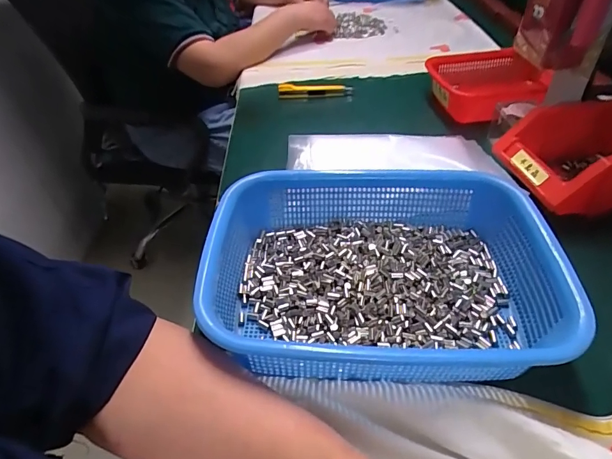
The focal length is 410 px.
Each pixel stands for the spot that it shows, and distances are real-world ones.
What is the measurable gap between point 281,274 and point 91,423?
0.19 m

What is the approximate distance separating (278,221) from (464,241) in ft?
0.64

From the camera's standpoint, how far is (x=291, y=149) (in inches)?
23.13

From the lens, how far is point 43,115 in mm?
1109

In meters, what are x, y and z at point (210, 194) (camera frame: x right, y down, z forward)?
(-0.340, -0.126, 1.462)

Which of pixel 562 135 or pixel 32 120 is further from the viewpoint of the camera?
pixel 32 120

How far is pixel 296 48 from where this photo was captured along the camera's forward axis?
873 mm

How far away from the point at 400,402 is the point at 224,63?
724 millimetres

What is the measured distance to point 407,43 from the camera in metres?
0.89

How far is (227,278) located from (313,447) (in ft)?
0.65

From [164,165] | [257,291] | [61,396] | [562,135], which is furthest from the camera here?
[164,165]

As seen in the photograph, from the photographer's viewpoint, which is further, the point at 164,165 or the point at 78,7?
the point at 164,165

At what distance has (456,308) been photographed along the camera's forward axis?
0.36 m

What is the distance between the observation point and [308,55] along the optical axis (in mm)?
840

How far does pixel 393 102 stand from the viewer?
76.1 centimetres

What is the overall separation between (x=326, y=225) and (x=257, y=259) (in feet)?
0.27

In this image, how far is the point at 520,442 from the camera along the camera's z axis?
262 millimetres

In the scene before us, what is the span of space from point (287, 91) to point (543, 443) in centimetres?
60.6

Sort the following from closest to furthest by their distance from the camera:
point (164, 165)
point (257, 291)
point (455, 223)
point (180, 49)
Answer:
point (257, 291) → point (455, 223) → point (180, 49) → point (164, 165)

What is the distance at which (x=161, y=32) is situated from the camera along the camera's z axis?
0.78 metres

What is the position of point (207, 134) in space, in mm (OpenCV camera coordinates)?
(-242, -232, 1005)

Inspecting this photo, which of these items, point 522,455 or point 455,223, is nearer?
point 522,455

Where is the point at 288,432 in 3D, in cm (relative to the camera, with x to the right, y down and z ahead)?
(-1.1, 12.2, 24.6)
